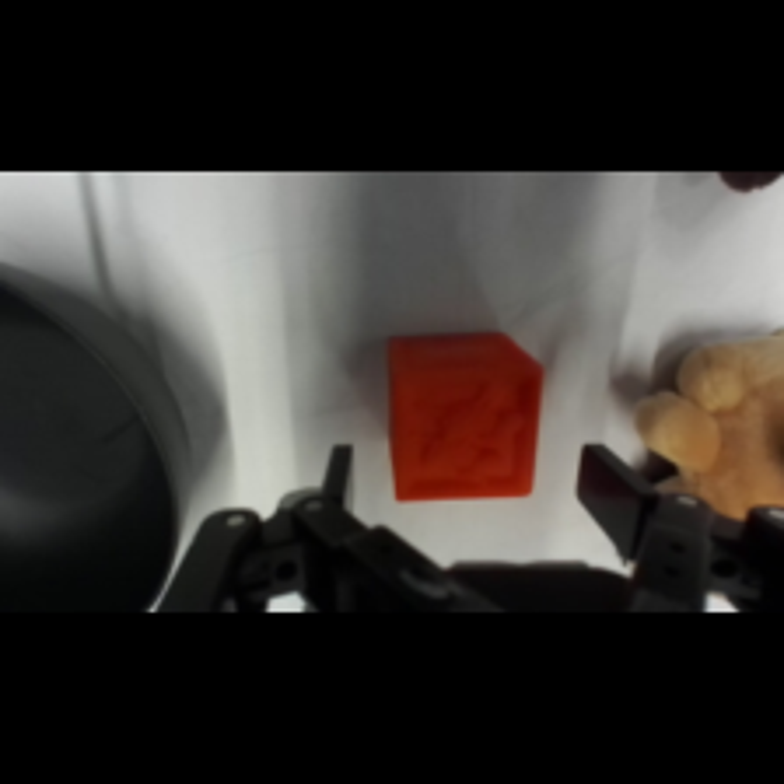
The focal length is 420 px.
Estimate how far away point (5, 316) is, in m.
0.187
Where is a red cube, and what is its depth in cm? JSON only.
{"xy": [463, 418], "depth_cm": 15.9}
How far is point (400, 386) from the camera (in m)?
0.154
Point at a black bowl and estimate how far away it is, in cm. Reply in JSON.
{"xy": [89, 439], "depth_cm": 21.0}
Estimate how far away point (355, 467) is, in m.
0.221
